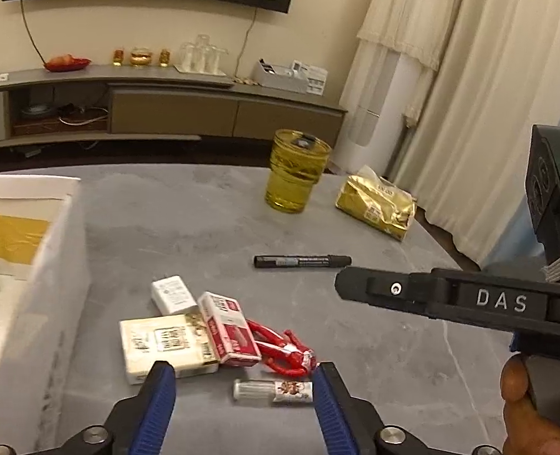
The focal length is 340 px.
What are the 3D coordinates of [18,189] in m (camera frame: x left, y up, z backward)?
(0.223, 0.043, -0.231)

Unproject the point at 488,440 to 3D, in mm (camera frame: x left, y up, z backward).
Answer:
(-243, -220, -272)

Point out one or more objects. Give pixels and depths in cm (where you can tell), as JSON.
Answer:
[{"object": "white foam container", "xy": [60, 293], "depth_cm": 20.4}, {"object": "small clear glass vial", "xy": [273, 392]}]

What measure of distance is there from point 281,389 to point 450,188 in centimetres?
177.2

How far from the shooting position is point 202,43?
4.894 ft

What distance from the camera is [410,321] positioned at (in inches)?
15.83

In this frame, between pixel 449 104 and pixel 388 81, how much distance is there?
400 mm

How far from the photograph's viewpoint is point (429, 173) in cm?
184.9

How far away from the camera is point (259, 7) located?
59.47 inches

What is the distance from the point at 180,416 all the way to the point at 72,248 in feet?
0.524

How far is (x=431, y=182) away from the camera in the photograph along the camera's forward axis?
1860 mm

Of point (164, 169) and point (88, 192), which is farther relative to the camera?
point (164, 169)

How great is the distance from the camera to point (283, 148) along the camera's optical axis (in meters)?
0.486

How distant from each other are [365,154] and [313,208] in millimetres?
1424

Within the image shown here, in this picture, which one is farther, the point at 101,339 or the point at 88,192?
the point at 88,192

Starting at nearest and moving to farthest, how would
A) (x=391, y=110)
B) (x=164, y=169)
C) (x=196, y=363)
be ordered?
(x=196, y=363), (x=164, y=169), (x=391, y=110)

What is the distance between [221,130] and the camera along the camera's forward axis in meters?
1.569

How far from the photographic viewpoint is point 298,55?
6.032 ft
